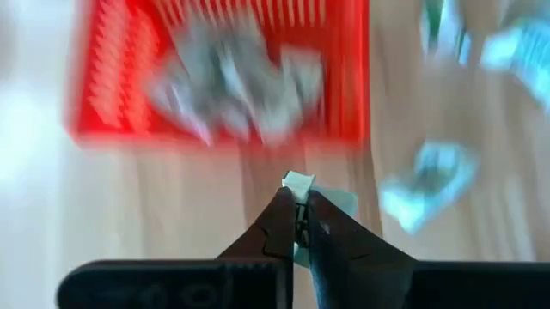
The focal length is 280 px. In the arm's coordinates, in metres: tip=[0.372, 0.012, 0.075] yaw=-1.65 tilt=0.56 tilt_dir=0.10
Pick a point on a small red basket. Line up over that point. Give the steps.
Small red basket: at (321, 25)
Spot straight below the gripper: (306, 209)
Error right in the image ≈ 0.014 m
Error up in the image ≈ 0.124 m
Image right, in the arm's axes = (cos(yaw), sin(yaw)) = (cos(-1.65), sin(-1.65)) = (-0.079, -0.997)
Image up, in the arm's axes = (-sin(yaw), cos(yaw)) = (0.997, -0.079)
Move = error right × image right + error up × image up = 0.014 × (-0.079, -0.997) + 0.124 × (0.997, -0.079) = (0.123, -0.024) m
Target = tip + move = (0.372, 0.012) + (0.123, -0.024) = (0.495, -0.012) m
Distance to move = √(0.123² + (-0.024)²) = 0.125 m
Lined up already (within 0.02 m)? 0.125 ≥ 0.02, so no
